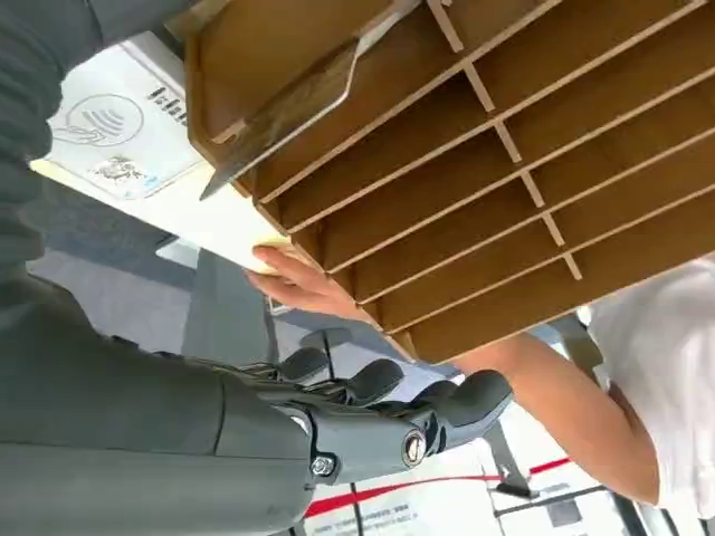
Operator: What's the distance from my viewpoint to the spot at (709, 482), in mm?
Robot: Roughly 650 mm.
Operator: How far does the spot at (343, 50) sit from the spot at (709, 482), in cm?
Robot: Roughly 78.5 cm.
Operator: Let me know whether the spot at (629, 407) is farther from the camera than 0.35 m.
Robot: Yes.
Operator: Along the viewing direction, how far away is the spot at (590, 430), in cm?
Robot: Roughly 65.2 cm.
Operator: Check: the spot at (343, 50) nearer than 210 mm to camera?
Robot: Yes.
